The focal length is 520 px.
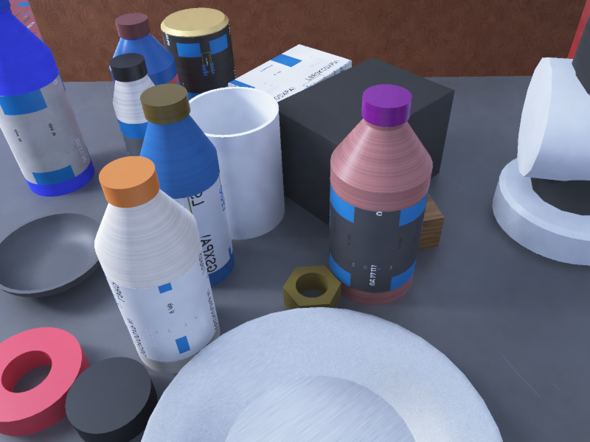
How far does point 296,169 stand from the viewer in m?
0.46

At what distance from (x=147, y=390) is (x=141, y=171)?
0.14 m

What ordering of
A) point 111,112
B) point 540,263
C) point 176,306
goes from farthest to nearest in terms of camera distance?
point 111,112, point 540,263, point 176,306

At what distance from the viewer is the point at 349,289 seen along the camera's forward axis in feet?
1.30

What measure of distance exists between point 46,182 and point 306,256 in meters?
0.27

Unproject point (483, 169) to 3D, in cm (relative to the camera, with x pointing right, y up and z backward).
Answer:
(19.1, 5.2, -52.2)

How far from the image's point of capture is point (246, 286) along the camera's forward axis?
41.8 centimetres

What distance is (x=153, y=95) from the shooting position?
0.33 metres

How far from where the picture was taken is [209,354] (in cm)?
34.8

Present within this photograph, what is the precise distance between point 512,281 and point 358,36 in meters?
0.59

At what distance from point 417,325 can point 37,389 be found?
10.43 inches

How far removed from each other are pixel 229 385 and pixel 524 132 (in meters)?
0.31

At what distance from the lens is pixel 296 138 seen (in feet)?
1.44

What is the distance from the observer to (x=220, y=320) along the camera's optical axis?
39.3cm

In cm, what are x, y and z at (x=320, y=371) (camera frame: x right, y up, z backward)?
(1.7, -10.3, -35.2)

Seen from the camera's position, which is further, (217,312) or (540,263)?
(540,263)

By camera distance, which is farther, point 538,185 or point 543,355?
point 538,185

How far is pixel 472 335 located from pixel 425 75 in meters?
0.65

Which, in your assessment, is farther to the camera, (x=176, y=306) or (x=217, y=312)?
(x=217, y=312)

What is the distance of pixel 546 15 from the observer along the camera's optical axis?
83.7 centimetres

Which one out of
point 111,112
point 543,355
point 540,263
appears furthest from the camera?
point 111,112

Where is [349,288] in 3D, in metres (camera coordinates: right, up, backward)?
(0.042, -0.052, -0.396)

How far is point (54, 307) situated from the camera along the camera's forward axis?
40.8 centimetres
